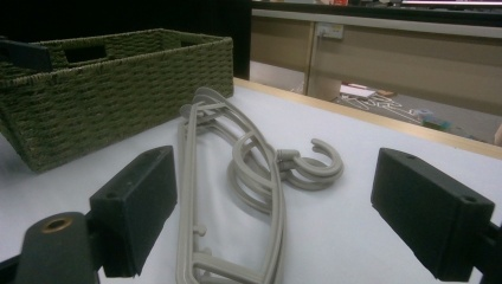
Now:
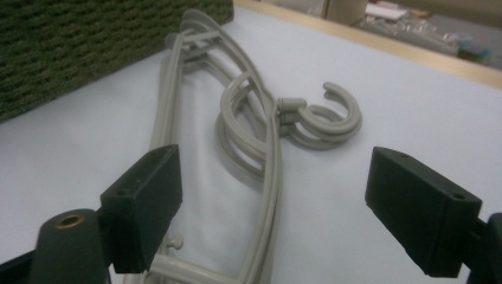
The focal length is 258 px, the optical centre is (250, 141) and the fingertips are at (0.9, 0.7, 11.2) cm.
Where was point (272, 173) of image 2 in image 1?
[279, 201]
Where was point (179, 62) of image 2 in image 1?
[196, 124]
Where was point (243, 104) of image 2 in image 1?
[248, 157]
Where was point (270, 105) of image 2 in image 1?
[271, 155]
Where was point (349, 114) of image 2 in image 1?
[333, 162]
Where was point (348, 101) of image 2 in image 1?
[331, 152]
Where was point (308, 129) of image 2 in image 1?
[302, 174]
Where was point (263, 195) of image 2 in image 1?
[272, 219]
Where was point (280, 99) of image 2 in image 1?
[278, 150]
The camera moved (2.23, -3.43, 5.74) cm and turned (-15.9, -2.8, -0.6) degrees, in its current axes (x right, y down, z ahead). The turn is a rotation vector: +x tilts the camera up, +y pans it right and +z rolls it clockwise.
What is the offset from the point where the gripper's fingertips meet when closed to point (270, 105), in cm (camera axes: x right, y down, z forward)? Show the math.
Match in image 1: (271, 155)
Lens distortion: small
With the camera's turn undone = (271, 155) rotated by (15.9, 2.8, 0.6) degrees = (285, 83)
Shift in y = 83 − 105 = -22 px
Pixels from centre = 83 − 141 = -58 px
Depth = (focal length × move down − pixels from centre × move ahead) / shift = (258 × (-3.43) − (-58) × 5.74) / (-22) = (-884.94 − (-332.92)) / (-22) = -552.02 / (-22) = 25.1 cm
Right of the camera = (x − centre x) × depth / focal length = (270 − 250) × 25.1 / 258 = 1.9 cm
Down from the camera = (y − centre y) × depth / focal length = (105 − 141) × 25.1 / 258 = -3.5 cm
From the fingertips = (right, down, depth) − fingertips = (1.9, -3.5, 25.1) − (0.9, 0.7, 11.2) = (1.0, -4.2, 13.9) cm
If I closed now, would that point be between the fingertips? no
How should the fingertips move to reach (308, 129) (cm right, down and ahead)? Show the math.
Match in image 1: (302, 174)
Lens distortion: small
With the camera's turn undone = (302, 174) rotated by (15.9, 2.8, 0.6) degrees = (316, 103)
Shift in y = 103 − 129 = -26 px
Pixels from centre = 103 − 141 = -38 px
Depth = (focal length × move down − pixels from centre × move ahead) / shift = (258 × (-3.43) − (-38) × 5.74) / (-26) = (-884.94 − (-218.12)) / (-26) = -666.82 / (-26) = 25.6 cm
Right of the camera = (x − centre x) × depth / focal length = (308 − 250) × 25.6 / 258 = 5.8 cm
Down from the camera = (y − centre y) × depth / focal length = (129 − 141) × 25.6 / 258 = -1.2 cm
From the fingertips = (right, down, depth) − fingertips = (5.8, -1.2, 25.6) − (0.9, 0.7, 11.2) = (4.9, -1.9, 14.4) cm
If I closed now, would that point be between the fingertips? no
